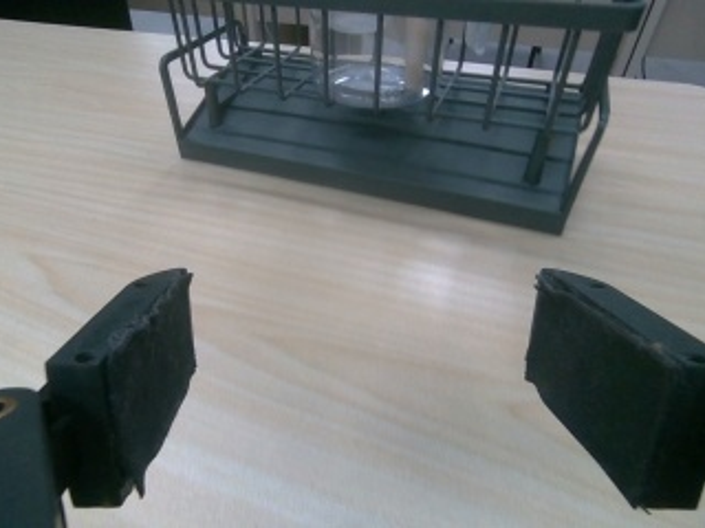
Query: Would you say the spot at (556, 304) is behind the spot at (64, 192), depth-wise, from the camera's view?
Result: No.
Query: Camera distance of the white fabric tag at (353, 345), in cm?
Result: Not in frame.
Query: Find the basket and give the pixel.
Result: (380, 155)
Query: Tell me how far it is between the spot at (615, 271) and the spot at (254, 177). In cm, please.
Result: 19.9
